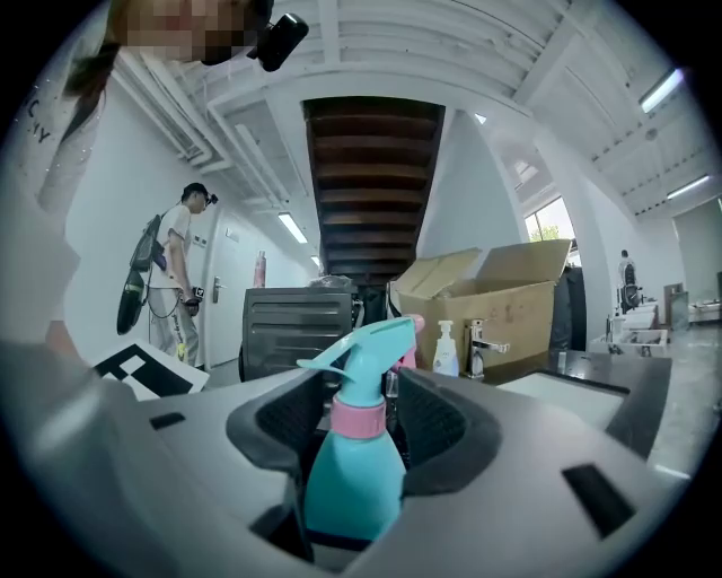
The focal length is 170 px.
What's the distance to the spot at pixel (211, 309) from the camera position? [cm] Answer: The depth is 164.8 centimetres.
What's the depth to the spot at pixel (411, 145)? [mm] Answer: I'd say 1294 millimetres.
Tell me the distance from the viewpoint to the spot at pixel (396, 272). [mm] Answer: Looks like 2405 millimetres.
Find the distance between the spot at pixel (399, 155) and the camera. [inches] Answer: 54.4 inches.
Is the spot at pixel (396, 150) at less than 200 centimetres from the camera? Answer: yes
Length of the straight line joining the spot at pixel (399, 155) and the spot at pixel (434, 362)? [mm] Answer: Roughly 1780 millimetres in a straight line.
